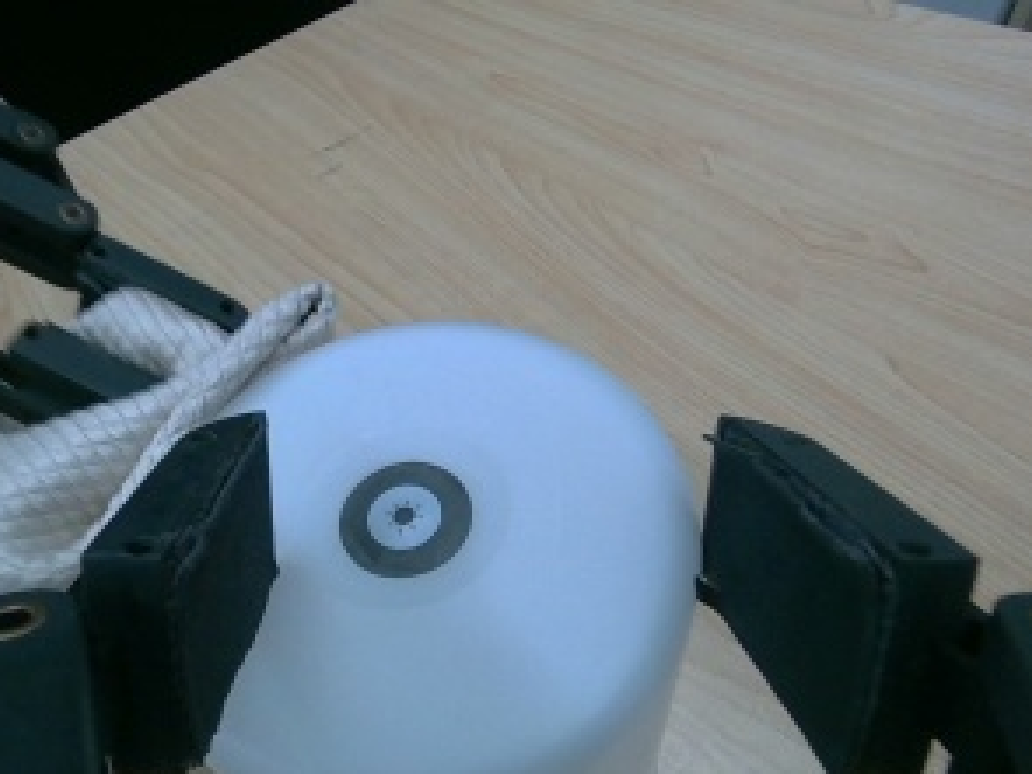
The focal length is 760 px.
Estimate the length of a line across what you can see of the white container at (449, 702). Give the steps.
Physical span ≈ 4.7 cm
Edges: (282, 575), (690, 599)
Span in the image = √((690 − 282)² + (599 − 575)²) = 409 px
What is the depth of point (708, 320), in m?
0.286
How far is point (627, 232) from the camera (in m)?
0.325
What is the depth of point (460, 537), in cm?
9.0
